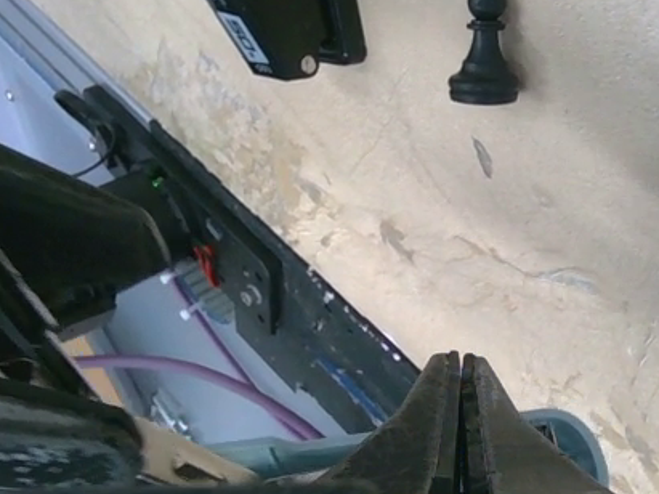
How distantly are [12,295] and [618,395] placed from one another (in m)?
0.200

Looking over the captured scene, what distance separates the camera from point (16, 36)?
0.587 metres

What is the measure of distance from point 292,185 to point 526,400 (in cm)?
15.6

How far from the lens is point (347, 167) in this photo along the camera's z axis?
307 mm

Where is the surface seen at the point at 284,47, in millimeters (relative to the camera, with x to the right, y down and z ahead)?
(-14, -67, 245)

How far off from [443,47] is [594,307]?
0.099 metres

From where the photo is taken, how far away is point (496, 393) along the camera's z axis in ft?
0.371

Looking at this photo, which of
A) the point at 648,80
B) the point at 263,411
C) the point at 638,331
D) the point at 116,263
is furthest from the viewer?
the point at 263,411

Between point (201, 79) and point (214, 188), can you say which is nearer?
point (201, 79)

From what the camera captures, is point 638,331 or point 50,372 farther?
point 638,331

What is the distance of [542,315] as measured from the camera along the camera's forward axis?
0.247 m

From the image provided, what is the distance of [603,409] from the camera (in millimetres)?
242

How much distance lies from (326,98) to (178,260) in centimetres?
20.7

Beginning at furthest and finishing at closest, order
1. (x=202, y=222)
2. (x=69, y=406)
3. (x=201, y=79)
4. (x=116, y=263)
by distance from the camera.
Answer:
(x=202, y=222) > (x=201, y=79) > (x=116, y=263) > (x=69, y=406)

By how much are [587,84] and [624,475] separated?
155 millimetres

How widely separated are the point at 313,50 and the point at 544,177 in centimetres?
9.4

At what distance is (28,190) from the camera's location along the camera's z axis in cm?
10.8

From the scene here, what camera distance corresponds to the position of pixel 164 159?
0.452m

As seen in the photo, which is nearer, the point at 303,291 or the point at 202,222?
the point at 303,291

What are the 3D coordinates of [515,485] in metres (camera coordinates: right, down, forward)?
(0.021, 0.027, 0.075)

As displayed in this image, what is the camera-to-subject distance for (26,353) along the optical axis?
0.319ft

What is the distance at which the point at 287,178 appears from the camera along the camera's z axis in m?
0.358

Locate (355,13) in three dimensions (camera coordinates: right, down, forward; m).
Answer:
(0.010, -0.082, 0.251)
